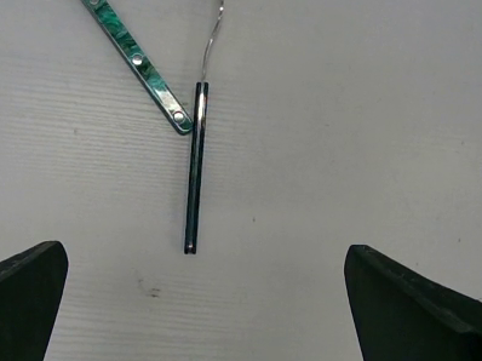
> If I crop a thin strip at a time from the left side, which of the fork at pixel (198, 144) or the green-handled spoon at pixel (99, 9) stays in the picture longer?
the fork
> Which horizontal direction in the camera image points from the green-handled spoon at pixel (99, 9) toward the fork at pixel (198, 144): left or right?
right
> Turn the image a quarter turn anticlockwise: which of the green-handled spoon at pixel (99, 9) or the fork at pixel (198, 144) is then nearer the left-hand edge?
the green-handled spoon
